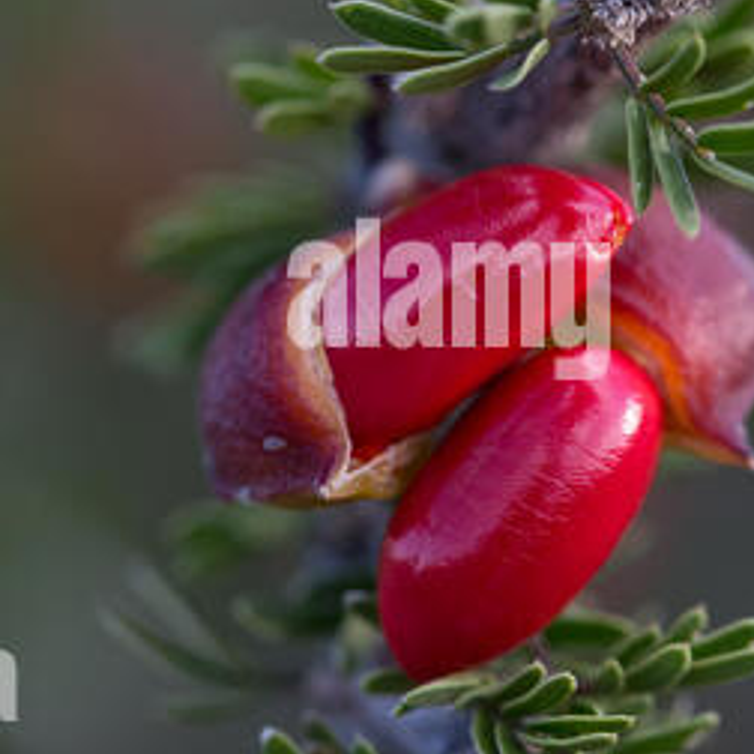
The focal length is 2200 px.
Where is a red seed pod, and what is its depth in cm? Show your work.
Pixel: (387, 378)
Edge pixels: (210, 471), (599, 184)
Size in pixels = sqrt((599 - 210)^2 + (471 - 184)^2) = 483 px
True size: about 1.5 cm
Depth = focal length * true size / size in pixels = 2200 * 1.5 / 483 = 6.8 cm
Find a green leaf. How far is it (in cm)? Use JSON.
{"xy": [381, 61], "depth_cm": 6.7}
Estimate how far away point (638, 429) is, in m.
0.07
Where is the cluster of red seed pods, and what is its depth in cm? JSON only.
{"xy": [519, 387], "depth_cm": 7.0}
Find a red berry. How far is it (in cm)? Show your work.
Pixel: (519, 510)
Edge pixels: (402, 665), (629, 360)
Size in pixels = sqrt((629 - 402)^2 + (665 - 360)^2) = 380 px
True size: about 1.2 cm
Depth = focal length * true size / size in pixels = 2200 * 1.2 / 380 = 6.9 cm
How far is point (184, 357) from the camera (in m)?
0.09
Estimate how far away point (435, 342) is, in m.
0.07
